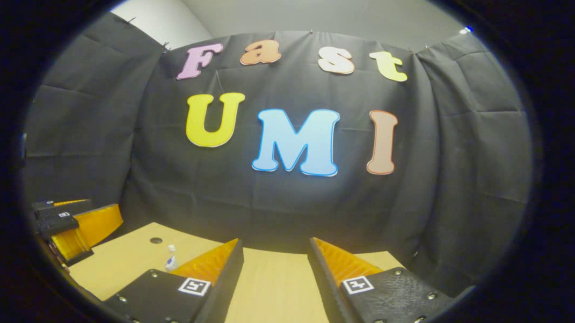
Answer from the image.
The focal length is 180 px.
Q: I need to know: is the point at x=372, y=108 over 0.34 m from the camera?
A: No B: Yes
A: B
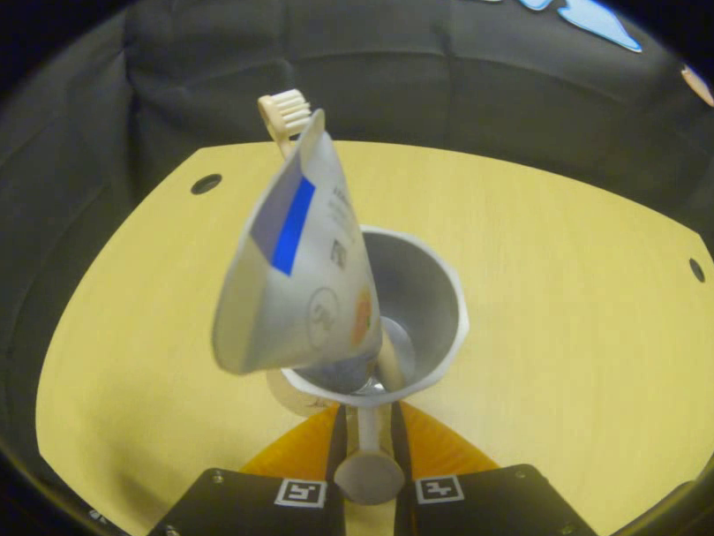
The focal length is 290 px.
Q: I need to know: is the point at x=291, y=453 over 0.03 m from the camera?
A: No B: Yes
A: B
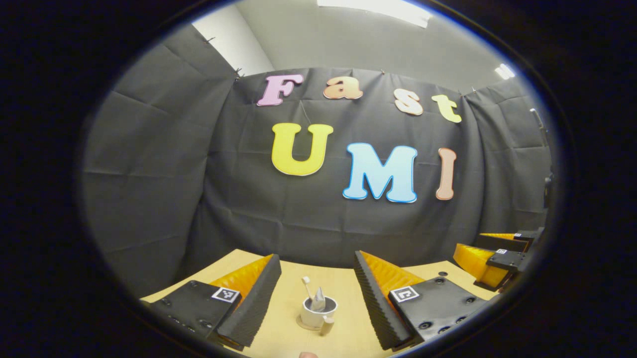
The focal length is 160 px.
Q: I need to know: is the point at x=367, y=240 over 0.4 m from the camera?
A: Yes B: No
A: A
